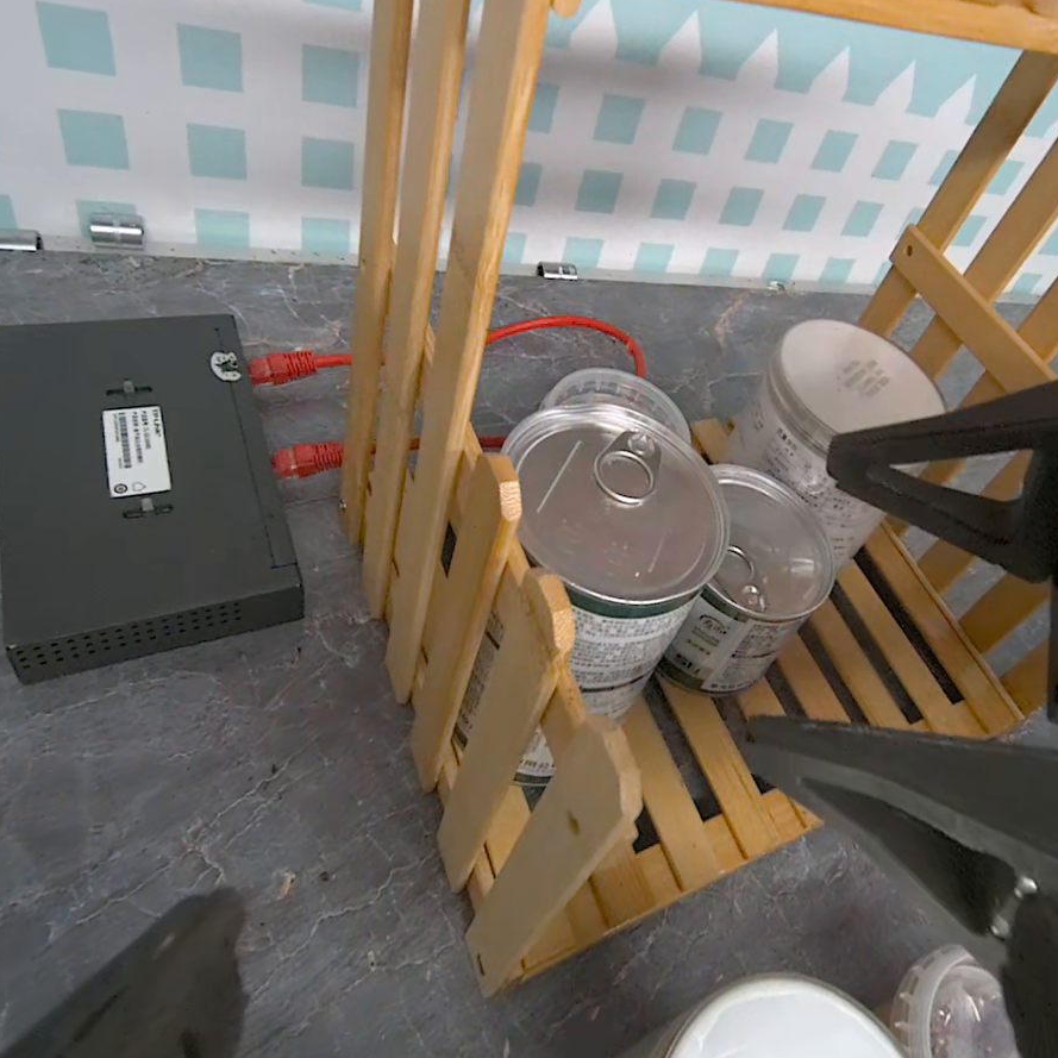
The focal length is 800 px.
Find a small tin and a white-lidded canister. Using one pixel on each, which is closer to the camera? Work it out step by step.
Small tin: pixel (775, 578), depth: about 33.0 cm
White-lidded canister: pixel (838, 375), depth: about 36.3 cm
Compare the depths: 33.0 < 36.3
Answer: small tin
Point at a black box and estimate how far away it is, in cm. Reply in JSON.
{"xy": [148, 553], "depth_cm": 31.0}
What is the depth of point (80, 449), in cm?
32.8
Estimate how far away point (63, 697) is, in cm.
29.3
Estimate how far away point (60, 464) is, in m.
0.322
